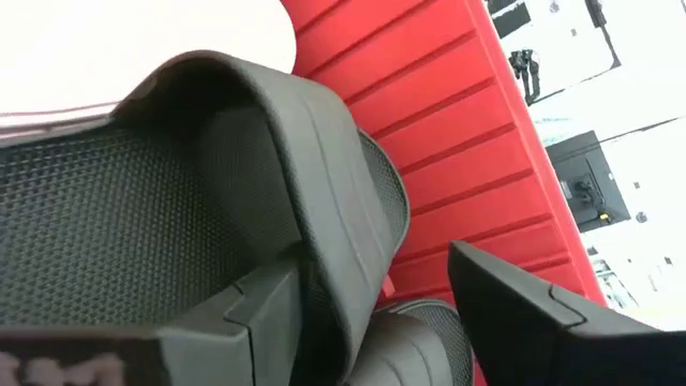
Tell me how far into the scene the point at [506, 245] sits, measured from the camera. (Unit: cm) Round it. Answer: 23 centimetres.
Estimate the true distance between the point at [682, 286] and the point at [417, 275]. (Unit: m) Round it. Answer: 3.53 metres.
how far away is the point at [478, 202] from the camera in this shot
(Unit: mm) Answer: 234 millimetres.
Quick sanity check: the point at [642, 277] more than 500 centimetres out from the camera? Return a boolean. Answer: False
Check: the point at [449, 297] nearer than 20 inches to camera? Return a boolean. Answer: True
